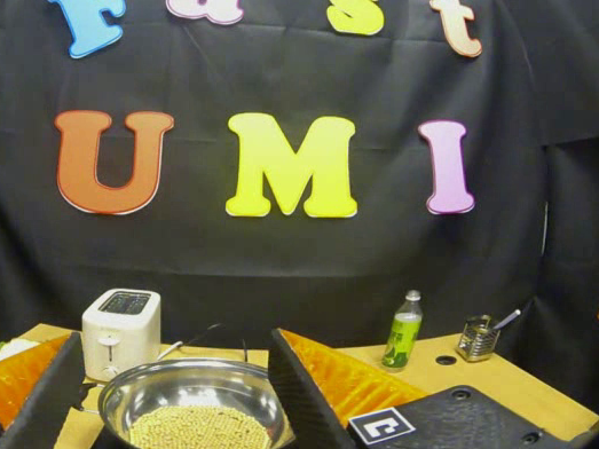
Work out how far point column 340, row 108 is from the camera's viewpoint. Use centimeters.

96.0 cm

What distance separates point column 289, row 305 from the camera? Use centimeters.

93.9 cm

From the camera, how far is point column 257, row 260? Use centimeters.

91.7 cm

